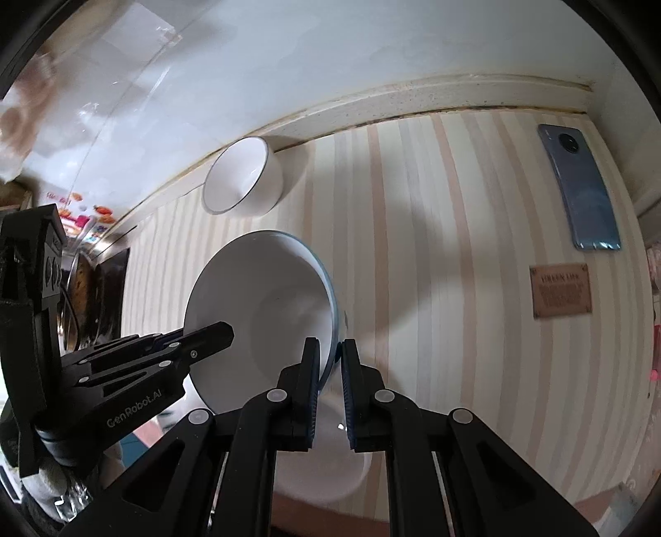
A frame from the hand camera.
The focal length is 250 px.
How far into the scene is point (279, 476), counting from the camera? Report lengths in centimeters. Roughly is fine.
Approx. 24 centimeters.
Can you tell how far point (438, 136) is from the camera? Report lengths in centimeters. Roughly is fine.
Approx. 23 centimeters.
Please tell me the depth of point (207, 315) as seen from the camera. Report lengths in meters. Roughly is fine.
Approx. 0.17 meters.
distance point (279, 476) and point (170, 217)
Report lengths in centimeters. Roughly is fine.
Approx. 49 centimeters.
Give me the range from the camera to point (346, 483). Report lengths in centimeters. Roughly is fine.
Approx. 21 centimeters.
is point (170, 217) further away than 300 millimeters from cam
Yep.
